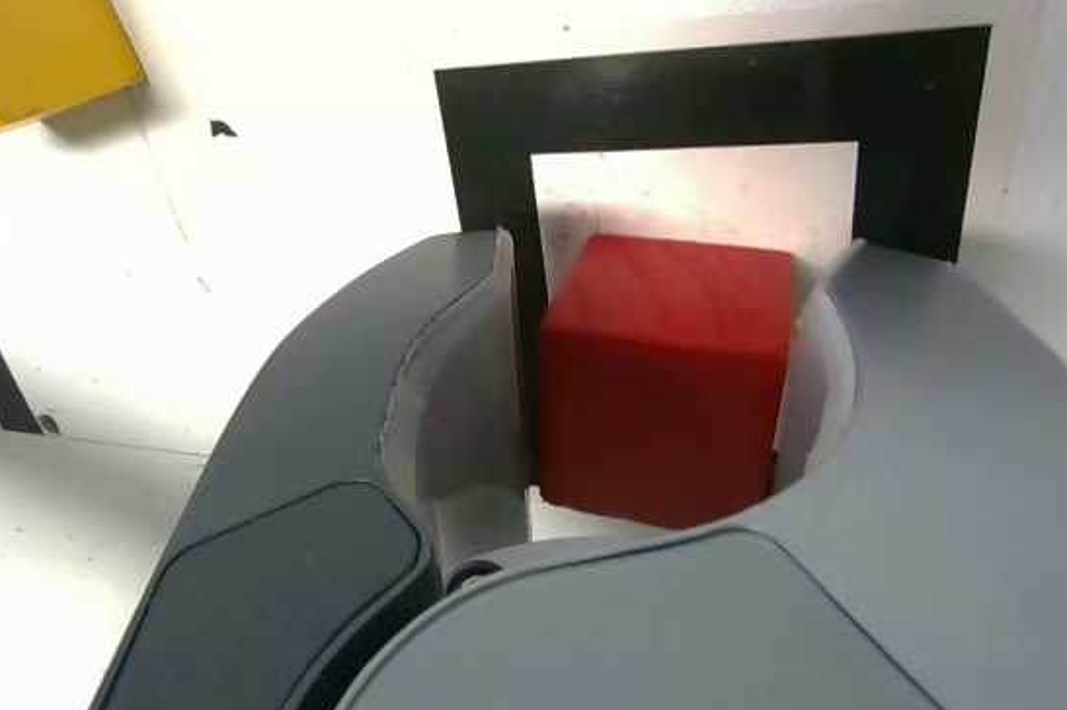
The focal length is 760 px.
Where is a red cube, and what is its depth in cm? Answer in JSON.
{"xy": [668, 332], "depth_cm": 12.4}
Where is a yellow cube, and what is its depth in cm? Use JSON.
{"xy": [4, 34], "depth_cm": 14.6}
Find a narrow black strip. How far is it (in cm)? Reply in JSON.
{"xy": [4, 406], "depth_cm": 26.0}
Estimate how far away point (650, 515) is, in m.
0.132
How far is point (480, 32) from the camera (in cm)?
14.7
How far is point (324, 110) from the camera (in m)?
0.166
